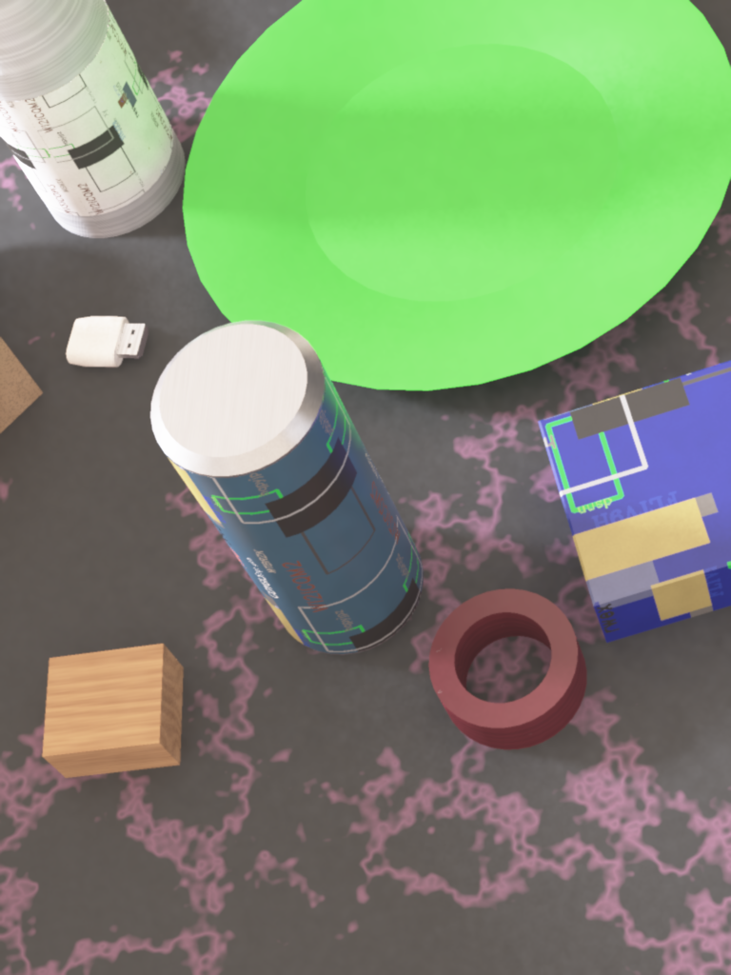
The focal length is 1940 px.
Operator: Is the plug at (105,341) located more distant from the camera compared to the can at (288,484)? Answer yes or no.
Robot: Yes.
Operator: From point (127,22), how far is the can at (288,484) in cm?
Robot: Approximately 35.0 cm.
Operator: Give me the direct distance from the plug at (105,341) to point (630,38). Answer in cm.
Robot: Approximately 23.3 cm.
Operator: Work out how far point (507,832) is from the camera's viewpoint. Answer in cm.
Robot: Approximately 61.7 cm.
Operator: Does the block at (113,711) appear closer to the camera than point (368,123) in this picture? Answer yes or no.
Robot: Yes.
